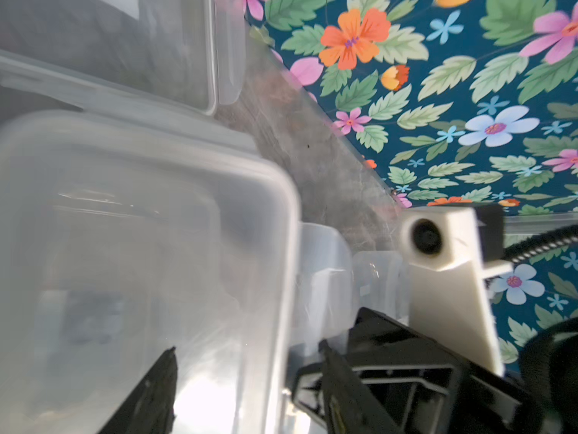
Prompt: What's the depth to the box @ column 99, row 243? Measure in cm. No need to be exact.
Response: Looking through the camera, the box @ column 99, row 243 is about 16 centimeters away.

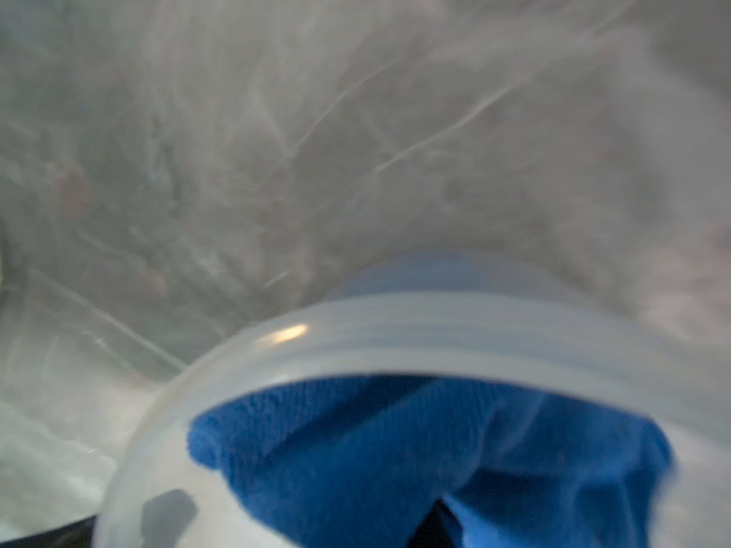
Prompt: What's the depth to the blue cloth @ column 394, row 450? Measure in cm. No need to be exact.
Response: Looking through the camera, the blue cloth @ column 394, row 450 is about 8 centimeters away.

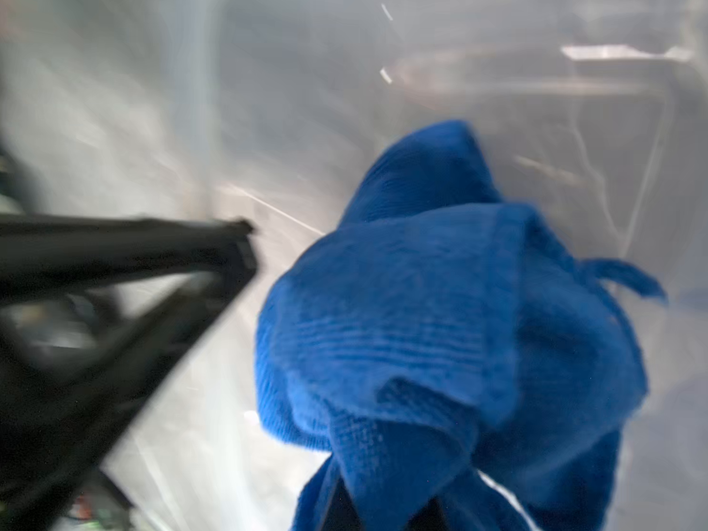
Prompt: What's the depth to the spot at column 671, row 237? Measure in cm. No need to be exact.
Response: Looking through the camera, the spot at column 671, row 237 is about 10 centimeters away.

